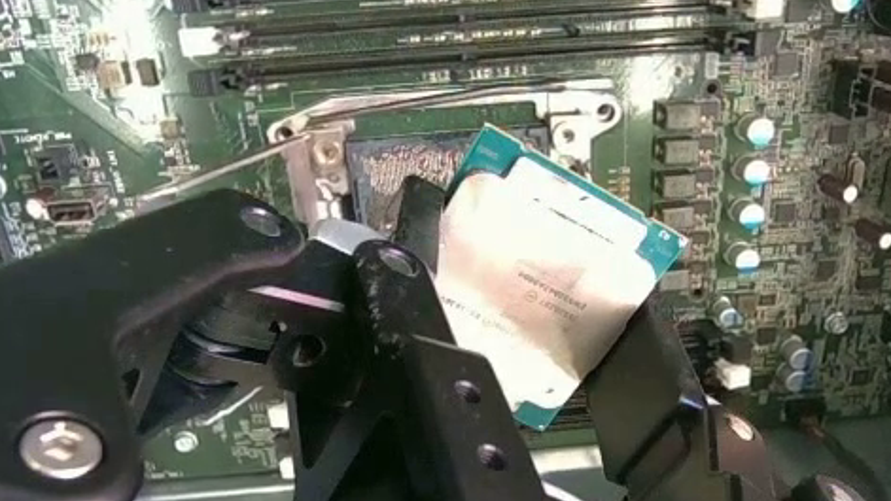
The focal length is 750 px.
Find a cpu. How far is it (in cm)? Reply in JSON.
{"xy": [547, 292], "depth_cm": 14.6}
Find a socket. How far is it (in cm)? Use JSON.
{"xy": [377, 178], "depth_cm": 22.3}
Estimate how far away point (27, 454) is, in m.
0.063
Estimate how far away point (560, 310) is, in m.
0.147
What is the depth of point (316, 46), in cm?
20.7
